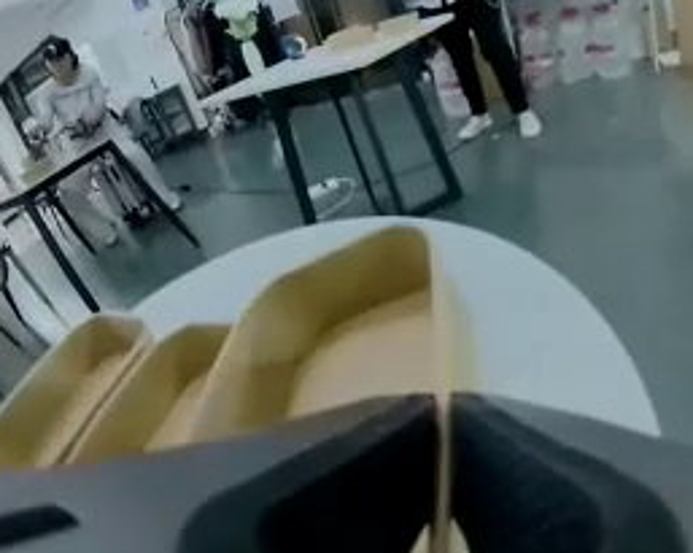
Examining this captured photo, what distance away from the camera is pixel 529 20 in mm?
2213

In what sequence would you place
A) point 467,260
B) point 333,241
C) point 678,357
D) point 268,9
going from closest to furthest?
point 467,260
point 333,241
point 678,357
point 268,9

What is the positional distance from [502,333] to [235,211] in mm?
2363

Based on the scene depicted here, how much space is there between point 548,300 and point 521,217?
4.153 ft

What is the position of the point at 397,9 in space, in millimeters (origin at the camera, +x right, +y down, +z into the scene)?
(369, -2385, 3166)

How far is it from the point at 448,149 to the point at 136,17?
406.0 centimetres

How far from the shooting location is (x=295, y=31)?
12.075ft

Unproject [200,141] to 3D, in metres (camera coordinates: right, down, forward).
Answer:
(-1.677, -1.443, 4.454)

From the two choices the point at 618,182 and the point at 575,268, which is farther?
the point at 618,182

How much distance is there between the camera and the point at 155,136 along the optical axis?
14.877ft

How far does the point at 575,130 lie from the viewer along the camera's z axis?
5.717 ft

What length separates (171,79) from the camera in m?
4.26

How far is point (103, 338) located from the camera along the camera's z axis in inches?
14.28

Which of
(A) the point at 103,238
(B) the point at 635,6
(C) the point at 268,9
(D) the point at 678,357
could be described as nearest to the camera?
(D) the point at 678,357

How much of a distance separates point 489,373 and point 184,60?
188.38 inches

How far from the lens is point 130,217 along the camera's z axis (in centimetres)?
300.7

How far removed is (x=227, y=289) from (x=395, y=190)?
931mm

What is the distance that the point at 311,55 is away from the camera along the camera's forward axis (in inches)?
55.55

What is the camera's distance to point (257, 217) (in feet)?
7.47

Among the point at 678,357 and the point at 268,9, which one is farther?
the point at 268,9

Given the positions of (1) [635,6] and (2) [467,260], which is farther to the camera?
(1) [635,6]

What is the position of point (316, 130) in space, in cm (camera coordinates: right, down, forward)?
(-27.8, -119.2, 329.5)

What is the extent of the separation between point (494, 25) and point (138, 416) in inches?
81.11
